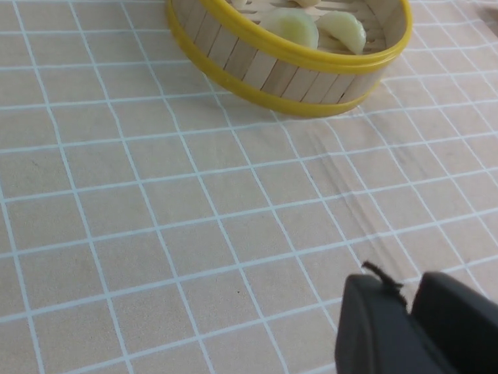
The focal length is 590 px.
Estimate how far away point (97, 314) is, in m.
0.364
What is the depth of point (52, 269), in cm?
37.4
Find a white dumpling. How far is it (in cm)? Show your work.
Pixel: (337, 22)
Edges: (325, 14), (365, 42)
Apparent size = sqrt((365 - 325)**2 + (42 - 14)**2) = 49 px
Actual size ~ 4.7 cm
Depth = focal length * actual size / apparent size = 590 * 4.7 / 49 = 56.6 cm
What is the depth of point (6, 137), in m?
0.428
